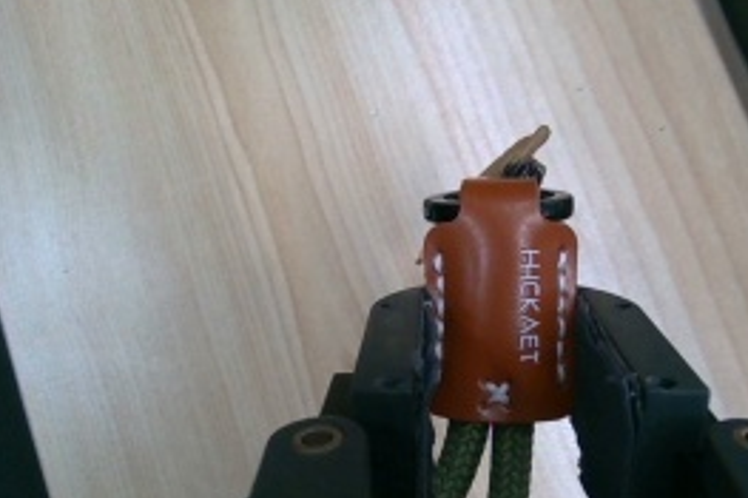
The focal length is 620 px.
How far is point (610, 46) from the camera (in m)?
0.22
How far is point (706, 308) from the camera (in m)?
0.21
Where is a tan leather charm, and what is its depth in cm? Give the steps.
Pixel: (501, 251)
Edge pixels: (500, 180), (500, 422)
Size in the image = 422 − 180 = 242 px
Physical size ≈ 3.5 cm
Distance from the camera = focal length × physical size ÷ size in the image = 620 × 3.5 ÷ 242 = 9.0 cm
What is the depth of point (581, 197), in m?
0.21
